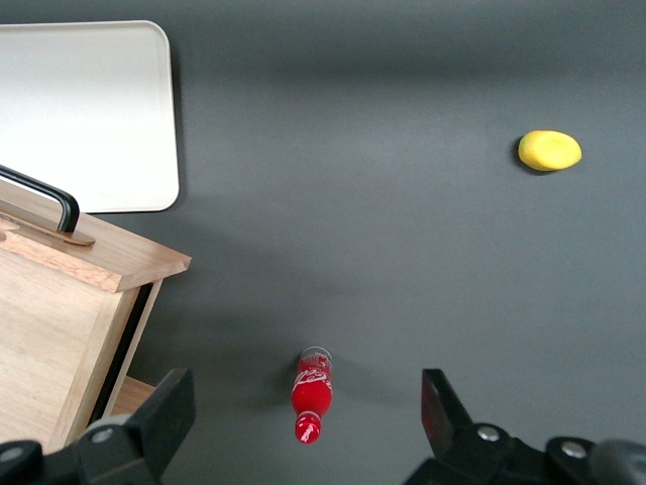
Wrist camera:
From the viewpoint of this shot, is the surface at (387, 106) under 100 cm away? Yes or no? yes
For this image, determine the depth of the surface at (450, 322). roughly 60.4 cm
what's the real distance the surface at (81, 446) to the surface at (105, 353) roughly 28.3 cm
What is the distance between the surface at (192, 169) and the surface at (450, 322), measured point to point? roughly 45.7 cm
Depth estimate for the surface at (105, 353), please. roughly 33.8 cm
